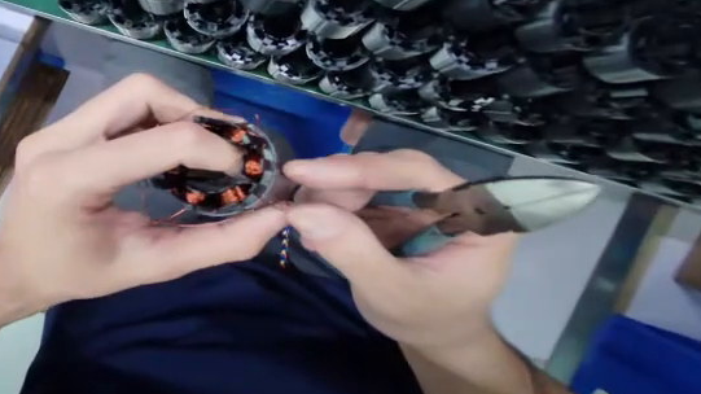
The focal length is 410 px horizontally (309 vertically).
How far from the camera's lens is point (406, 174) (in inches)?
6.41

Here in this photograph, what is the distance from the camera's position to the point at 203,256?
15.8 cm

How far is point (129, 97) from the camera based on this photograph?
5.28 inches

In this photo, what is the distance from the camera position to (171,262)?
0.156 metres

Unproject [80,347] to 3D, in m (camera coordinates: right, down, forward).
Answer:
(-0.235, 0.185, 0.352)

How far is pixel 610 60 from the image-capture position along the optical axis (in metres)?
0.308

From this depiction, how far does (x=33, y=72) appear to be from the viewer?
0.569 metres

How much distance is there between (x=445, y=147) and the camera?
1.719ft

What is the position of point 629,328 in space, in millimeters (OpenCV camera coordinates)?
(296, 187, 675)

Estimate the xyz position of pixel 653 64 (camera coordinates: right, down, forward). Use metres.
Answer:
(0.169, -0.108, 0.300)

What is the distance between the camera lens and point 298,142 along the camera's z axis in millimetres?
1216

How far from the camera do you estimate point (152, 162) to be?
128 millimetres
